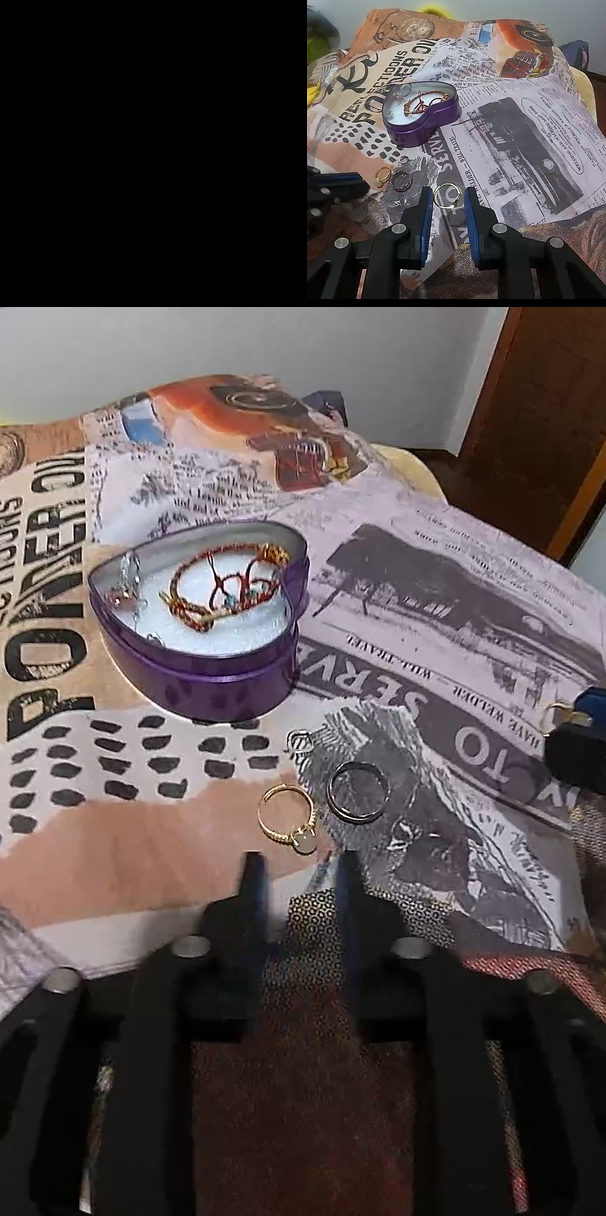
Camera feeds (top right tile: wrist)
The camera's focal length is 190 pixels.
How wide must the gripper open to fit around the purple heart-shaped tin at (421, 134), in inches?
3.7
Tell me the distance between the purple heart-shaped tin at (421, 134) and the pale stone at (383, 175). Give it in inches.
2.5
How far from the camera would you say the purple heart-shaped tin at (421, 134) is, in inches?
8.3
